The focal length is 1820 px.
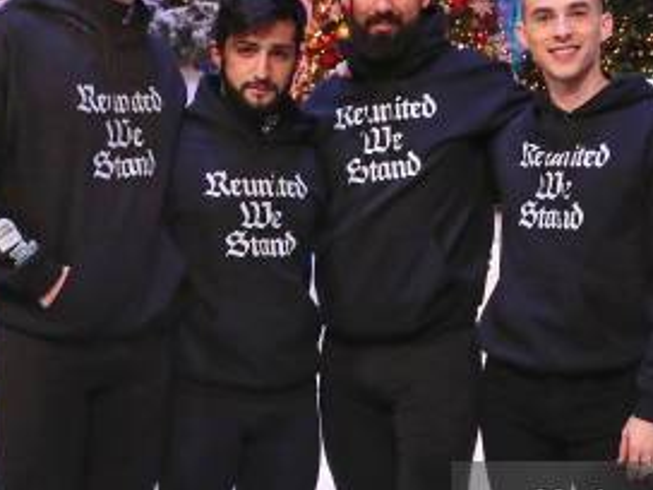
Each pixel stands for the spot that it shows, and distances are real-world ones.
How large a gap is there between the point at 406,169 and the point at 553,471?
0.52 meters

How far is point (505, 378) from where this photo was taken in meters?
2.85

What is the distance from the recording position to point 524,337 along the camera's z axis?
2820 mm

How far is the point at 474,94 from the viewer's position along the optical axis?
2920mm

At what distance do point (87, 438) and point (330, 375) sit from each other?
0.43 m

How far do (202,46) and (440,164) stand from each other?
760cm

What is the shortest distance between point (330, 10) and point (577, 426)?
7.19 meters

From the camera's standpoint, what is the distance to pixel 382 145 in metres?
2.88

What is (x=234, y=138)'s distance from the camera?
9.43 ft

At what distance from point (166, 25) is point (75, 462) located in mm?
7876

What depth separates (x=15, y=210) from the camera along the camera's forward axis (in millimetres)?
2685

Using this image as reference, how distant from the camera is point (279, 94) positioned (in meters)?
2.88

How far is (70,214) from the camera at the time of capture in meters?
2.68

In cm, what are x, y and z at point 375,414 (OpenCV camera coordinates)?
(8, 27, 290)

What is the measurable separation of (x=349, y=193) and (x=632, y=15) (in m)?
9.87

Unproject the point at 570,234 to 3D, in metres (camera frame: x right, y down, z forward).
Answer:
(0.38, -0.02, 2.82)

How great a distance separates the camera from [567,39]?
2.82m

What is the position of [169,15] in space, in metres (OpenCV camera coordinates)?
(-0.89, -1.30, 10.39)
